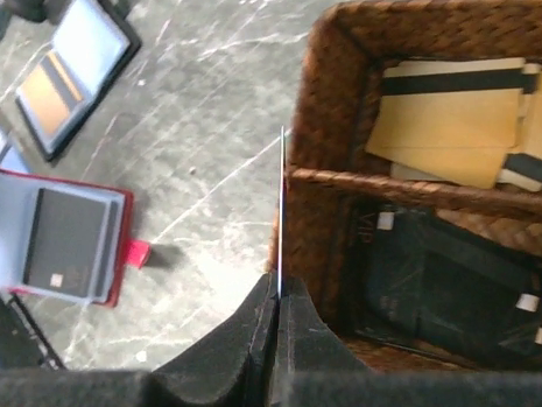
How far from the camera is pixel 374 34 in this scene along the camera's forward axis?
1.003 feet

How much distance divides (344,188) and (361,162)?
0.146ft

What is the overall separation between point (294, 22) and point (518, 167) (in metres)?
0.204

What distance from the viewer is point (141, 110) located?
471 mm

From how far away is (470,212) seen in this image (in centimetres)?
29.1

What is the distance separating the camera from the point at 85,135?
50.9cm

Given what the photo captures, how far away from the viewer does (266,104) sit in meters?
0.396

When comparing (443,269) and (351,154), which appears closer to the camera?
(443,269)

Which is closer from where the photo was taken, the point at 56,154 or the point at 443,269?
the point at 443,269

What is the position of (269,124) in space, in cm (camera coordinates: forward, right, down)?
(39.1, 0.0, -6.0)

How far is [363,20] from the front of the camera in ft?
0.942

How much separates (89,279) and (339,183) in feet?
0.796

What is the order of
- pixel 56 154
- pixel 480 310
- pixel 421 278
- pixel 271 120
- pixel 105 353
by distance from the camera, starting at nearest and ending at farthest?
pixel 480 310 < pixel 421 278 < pixel 271 120 < pixel 105 353 < pixel 56 154

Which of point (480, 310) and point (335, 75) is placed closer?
point (480, 310)

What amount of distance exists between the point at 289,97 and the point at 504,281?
0.202 metres

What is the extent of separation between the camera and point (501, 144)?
29.0 cm

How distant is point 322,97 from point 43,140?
340 millimetres

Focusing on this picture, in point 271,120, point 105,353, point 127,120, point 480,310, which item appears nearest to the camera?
point 480,310

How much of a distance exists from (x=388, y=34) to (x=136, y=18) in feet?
0.936

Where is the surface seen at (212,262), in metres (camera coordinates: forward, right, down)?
(0.400, -0.045, 0.047)

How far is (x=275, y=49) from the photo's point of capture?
40.0cm

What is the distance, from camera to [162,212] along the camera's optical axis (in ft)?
1.437

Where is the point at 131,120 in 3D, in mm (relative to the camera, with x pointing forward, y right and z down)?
(477, -128, -76)
